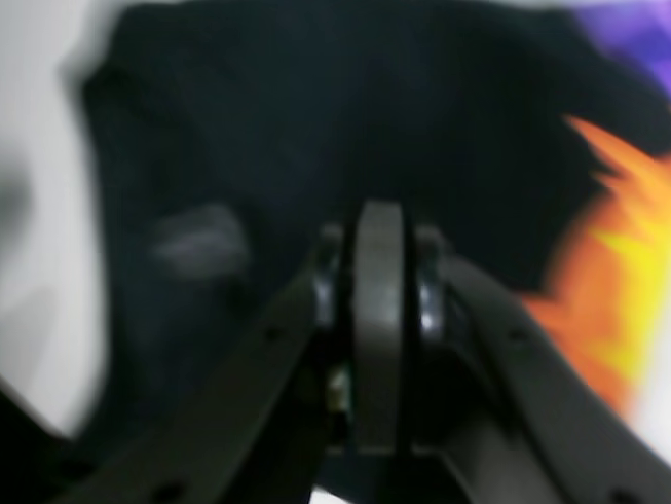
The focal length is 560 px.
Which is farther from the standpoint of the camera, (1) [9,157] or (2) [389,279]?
(1) [9,157]

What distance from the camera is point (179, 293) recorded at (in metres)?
0.285

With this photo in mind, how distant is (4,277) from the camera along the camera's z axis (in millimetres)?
374

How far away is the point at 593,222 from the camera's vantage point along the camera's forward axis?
18.5cm

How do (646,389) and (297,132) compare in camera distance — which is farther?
(297,132)

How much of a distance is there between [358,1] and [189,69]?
0.313ft

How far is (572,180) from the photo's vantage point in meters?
0.191

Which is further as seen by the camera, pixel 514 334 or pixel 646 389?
pixel 646 389

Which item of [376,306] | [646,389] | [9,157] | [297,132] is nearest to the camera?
[376,306]

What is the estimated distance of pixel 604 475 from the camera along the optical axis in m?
0.056

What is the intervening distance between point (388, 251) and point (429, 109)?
141mm

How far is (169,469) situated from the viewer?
6.2 cm

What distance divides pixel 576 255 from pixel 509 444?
0.442ft

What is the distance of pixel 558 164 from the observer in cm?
19.5

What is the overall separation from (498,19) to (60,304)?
0.916ft

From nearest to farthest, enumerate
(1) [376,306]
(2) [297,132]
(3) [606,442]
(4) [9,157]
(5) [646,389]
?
(3) [606,442] < (1) [376,306] < (5) [646,389] < (2) [297,132] < (4) [9,157]

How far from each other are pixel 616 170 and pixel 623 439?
14.6 centimetres

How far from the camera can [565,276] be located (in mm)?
187

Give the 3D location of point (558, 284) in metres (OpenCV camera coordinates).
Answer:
(0.078, 0.011, 0.188)

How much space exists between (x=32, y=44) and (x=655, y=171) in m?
0.369

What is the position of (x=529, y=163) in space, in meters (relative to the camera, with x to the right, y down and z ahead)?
(0.071, -0.032, 0.200)

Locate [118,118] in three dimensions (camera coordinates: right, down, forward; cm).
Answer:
(-11.3, -7.0, 31.8)

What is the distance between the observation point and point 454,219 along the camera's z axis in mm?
213
